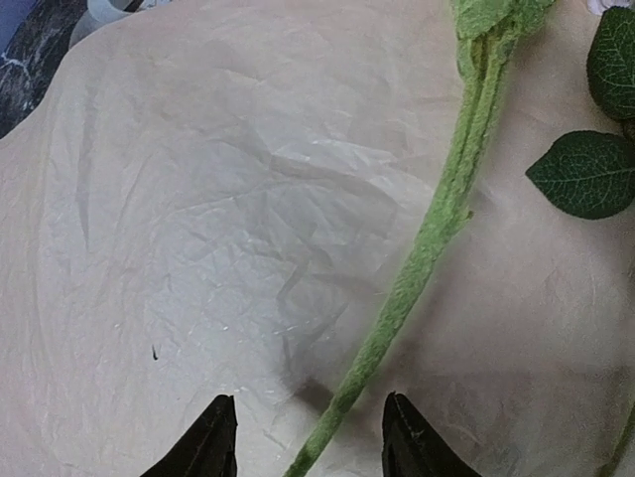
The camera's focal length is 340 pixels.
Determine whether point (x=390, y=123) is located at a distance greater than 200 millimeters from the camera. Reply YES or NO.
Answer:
NO
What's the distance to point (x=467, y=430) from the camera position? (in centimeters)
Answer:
9.7
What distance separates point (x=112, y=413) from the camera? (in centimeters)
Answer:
14.4
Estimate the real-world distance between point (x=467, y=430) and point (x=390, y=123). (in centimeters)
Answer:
11.3
